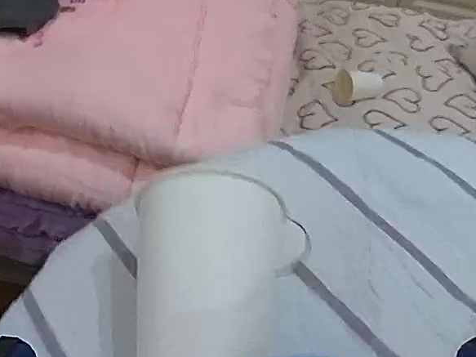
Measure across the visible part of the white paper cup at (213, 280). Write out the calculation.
True size ~ 5.9 cm
Edges: (136, 280), (278, 280)
Size in pixels = 278 - 136 = 142 px
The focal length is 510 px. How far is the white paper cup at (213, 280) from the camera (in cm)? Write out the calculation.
Depth = focal length * true size / size in pixels = 510 * 5.9 / 142 = 21.2 cm
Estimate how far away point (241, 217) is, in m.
0.212
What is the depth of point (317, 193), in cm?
30.2
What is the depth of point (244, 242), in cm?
20.7
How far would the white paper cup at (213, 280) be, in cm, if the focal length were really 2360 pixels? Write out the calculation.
Depth = focal length * true size / size in pixels = 2360 * 5.9 / 142 = 98.1 cm
